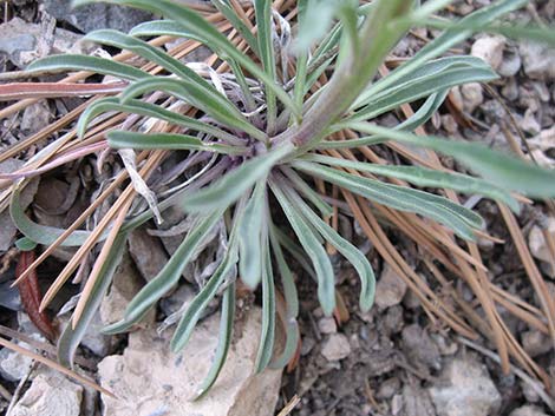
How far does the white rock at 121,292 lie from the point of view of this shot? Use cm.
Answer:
28.2 cm
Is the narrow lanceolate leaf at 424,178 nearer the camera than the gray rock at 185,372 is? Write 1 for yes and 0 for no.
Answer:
1
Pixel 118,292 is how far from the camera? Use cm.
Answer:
28.1 cm
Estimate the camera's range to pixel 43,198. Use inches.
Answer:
10.9 in
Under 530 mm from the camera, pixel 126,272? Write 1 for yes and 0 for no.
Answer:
1
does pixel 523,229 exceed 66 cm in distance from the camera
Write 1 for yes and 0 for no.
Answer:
0
